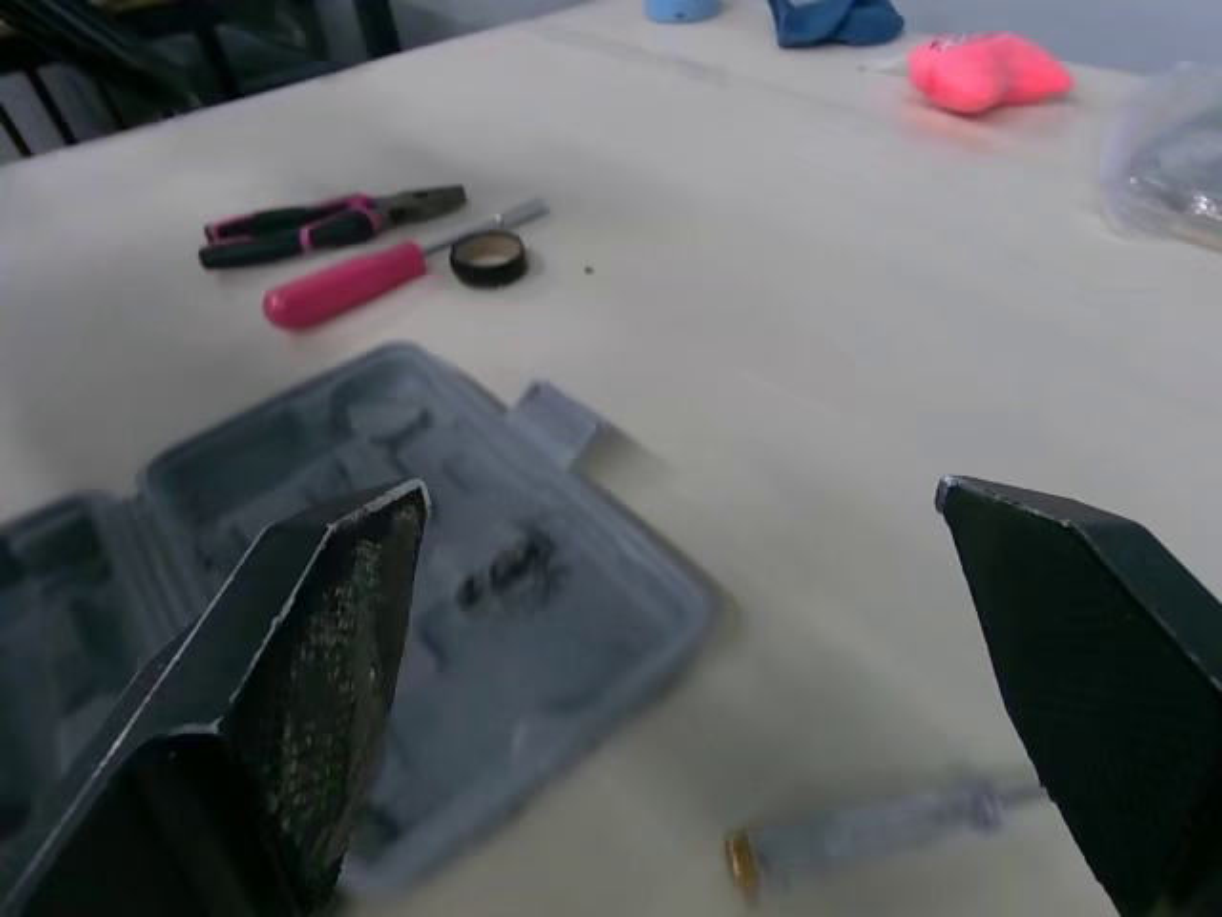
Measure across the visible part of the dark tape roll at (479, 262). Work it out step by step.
True size ≈ 4.1 cm
Edge pixels: (453, 269), (525, 251)
Size in pixels = √((525 - 453)² + (269 - 251)²) = 74 px
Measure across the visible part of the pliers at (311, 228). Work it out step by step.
True size ≈ 15.2 cm
Edge pixels: (201, 248), (464, 201)
Size in pixels = √((464 - 201)² + (248 - 201)²) = 267 px
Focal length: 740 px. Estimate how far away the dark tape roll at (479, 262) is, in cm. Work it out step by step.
Depth = focal length × true size / size in pixels = 740 × 4.1 / 74 = 41.0 cm
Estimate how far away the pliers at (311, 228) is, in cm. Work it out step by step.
Depth = focal length × true size / size in pixels = 740 × 15.2 / 267 = 42.1 cm
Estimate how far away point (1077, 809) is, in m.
0.073
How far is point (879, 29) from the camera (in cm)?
59.7
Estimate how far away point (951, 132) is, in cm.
47.1
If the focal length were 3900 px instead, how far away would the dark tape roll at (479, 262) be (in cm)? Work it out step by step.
Depth = focal length × true size / size in pixels = 3900 × 4.1 / 74 = 216.1 cm
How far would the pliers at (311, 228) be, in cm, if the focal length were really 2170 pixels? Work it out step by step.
Depth = focal length × true size / size in pixels = 2170 × 15.2 / 267 = 123.5 cm
